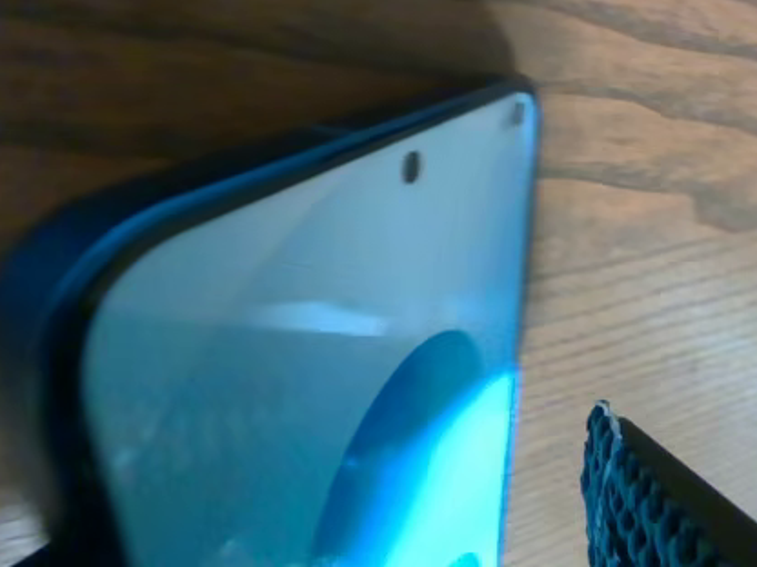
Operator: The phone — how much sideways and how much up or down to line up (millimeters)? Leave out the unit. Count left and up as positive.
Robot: +21, +31
